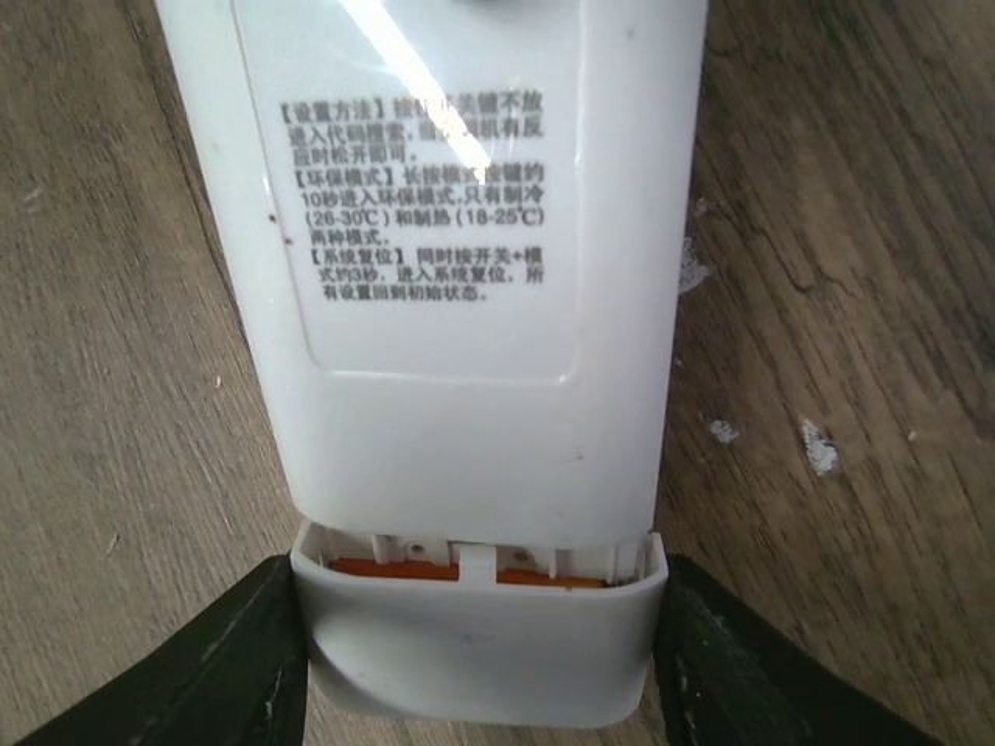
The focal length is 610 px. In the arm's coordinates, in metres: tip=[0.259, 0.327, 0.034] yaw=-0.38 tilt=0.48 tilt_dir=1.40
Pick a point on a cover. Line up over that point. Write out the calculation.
Cover: pixel (474, 636)
Going straight down, the gripper lands at: (504, 591)
Gap right in the picture ≈ -0.003 m
Gap up in the picture ≈ -0.002 m
Picture right, in the arm's axes = (cos(yaw), sin(yaw)) = (cos(-0.38), sin(-0.38)) = (0.929, -0.371)
Picture up, in the arm's axes = (-sin(yaw), cos(yaw)) = (0.371, 0.929)
Move = gap right * picture right + gap up * picture up = -0.003 * (0.929, -0.371) + (-0.002) * (0.371, 0.929) = (-0.004, -0.001) m
New position = tip + move = (0.259, 0.327) + (-0.004, -0.001) = (0.255, 0.326) m
Distance to move = sqrt((-0.004)^2 + (-0.001)^2) = 0.004 m
Lined up already (within 0.02 m)? 0.004 < 0.02, so yes
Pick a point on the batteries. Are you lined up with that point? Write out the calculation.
Batteries: pixel (412, 574)
Going straight down, the gripper lands at: (504, 591)
Gap right in the picture ≈ -0.012 m
Gap up in the picture ≈ 0.006 m
Picture right, in the arm's axes = (cos(yaw), sin(yaw)) = (cos(-0.38), sin(-0.38)) = (0.929, -0.371)
Picture up, in the arm's axes = (-sin(yaw), cos(yaw)) = (0.371, 0.929)
Move = gap right * picture right + gap up * picture up = -0.012 * (0.929, -0.371) + 0.006 * (0.371, 0.929) = (-0.009, 0.010) m
New position = tip + move = (0.259, 0.327) + (-0.009, 0.010) = (0.250, 0.337) m
Distance to move = sqrt((-0.009)^2 + 0.010^2) = 0.013 m
Lined up (within 0.02 m)? 0.013 < 0.02, so yes
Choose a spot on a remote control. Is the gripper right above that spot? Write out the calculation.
Remote control: pixel (465, 204)
Going straight down, the gripper lands at: (504, 591)
Gap right in the picture ≈ -0.001 m
Gap up in the picture ≈ 0.050 m
Picture right, in the arm's axes = (cos(yaw), sin(yaw)) = (cos(-0.38), sin(-0.38)) = (0.929, -0.371)
Picture up, in the arm's axes = (-sin(yaw), cos(yaw)) = (0.371, 0.929)
Move = gap right * picture right + gap up * picture up = -0.001 * (0.929, -0.371) + 0.050 * (0.371, 0.929) = (0.018, 0.047) m
New position = tip + move = (0.259, 0.327) + (0.018, 0.047) = (0.277, 0.374) m
Distance to move = sqrt(0.018^2 + 0.047^2) = 0.050 m
Lined up (within 0.02 m)? 0.050 >= 0.02, so no
